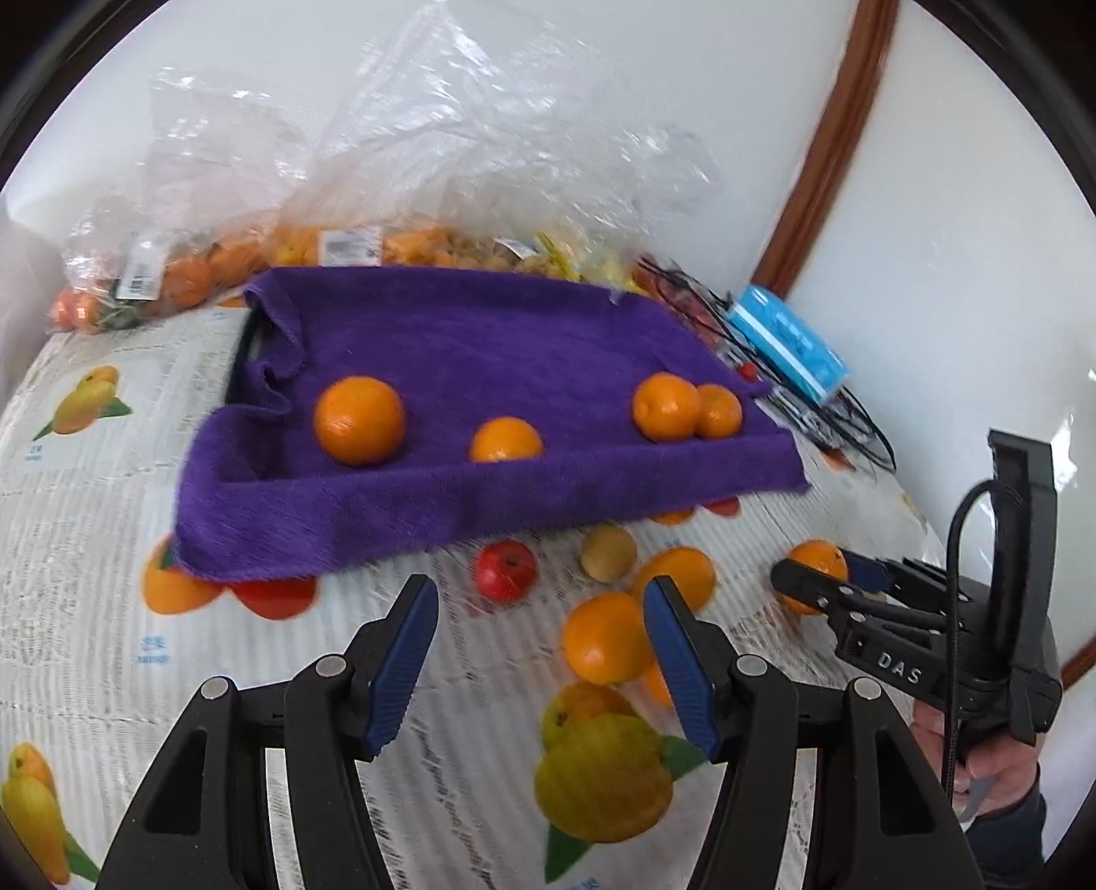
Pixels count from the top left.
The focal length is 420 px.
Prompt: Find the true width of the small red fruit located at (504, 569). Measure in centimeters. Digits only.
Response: 2.4

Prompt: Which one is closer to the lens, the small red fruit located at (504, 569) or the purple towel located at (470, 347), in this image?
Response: small red fruit

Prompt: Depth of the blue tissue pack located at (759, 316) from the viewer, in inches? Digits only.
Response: 16.6

